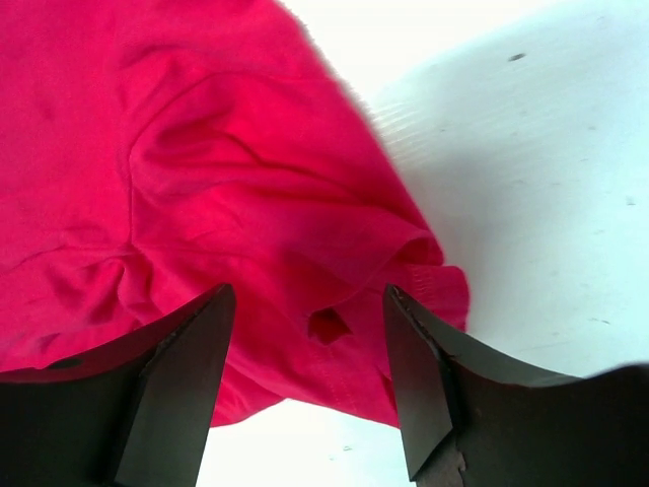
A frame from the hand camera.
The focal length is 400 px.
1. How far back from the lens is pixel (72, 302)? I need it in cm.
18.2 cm
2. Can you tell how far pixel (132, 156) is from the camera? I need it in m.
0.146 m
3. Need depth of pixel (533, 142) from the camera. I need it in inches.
5.9 in
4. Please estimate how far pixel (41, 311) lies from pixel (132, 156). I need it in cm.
9.8 cm
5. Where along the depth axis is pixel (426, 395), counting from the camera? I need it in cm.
9.0 cm
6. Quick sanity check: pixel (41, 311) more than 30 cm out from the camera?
No
